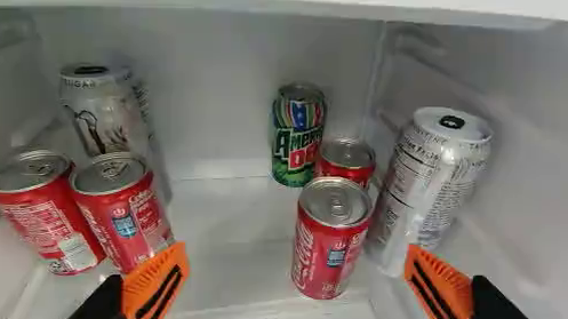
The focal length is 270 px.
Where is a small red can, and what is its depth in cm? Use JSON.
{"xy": [117, 200], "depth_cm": 20.0}
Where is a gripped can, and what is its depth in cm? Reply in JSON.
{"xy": [30, 189], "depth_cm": 19.2}
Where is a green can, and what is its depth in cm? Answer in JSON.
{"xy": [300, 105], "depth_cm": 30.4}
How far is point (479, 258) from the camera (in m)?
0.230
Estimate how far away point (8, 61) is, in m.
0.226
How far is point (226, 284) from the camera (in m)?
0.293
